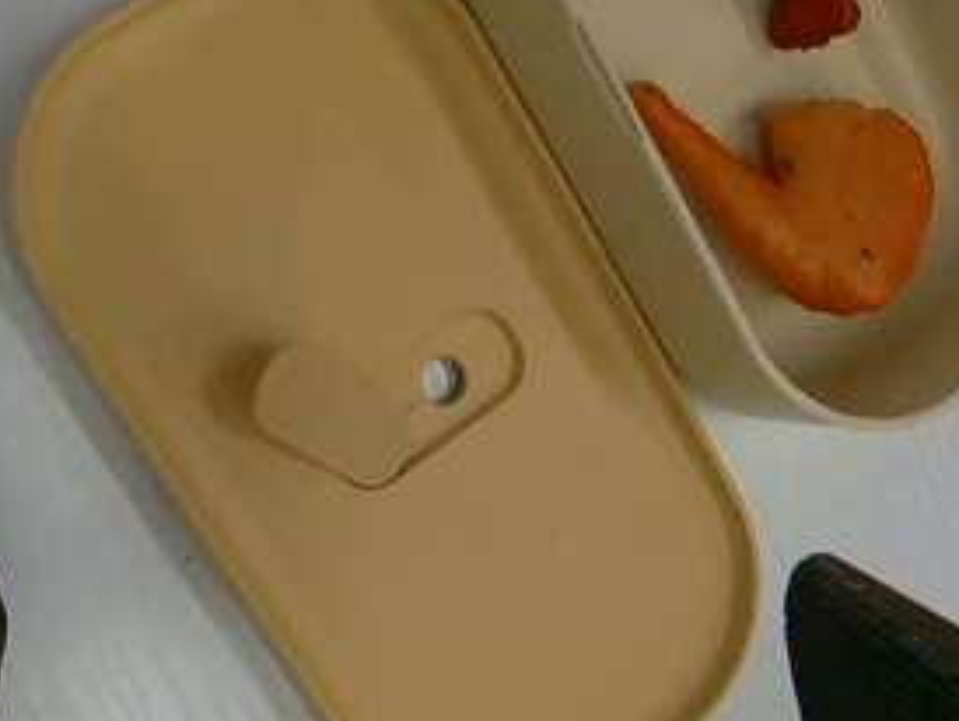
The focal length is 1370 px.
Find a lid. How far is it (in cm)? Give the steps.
Pixel: (309, 243)
Opposite edges: (186, 510), (611, 267)
Apparent size = √((611 - 186)² + (510 - 267)²) = 490 px
True size ≈ 10.1 cm
Distance = focal length × true size / apparent size = 1370 × 10.1 / 490 = 28.2 cm
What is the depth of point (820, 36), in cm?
29.3
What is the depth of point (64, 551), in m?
0.257
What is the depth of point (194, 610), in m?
0.265
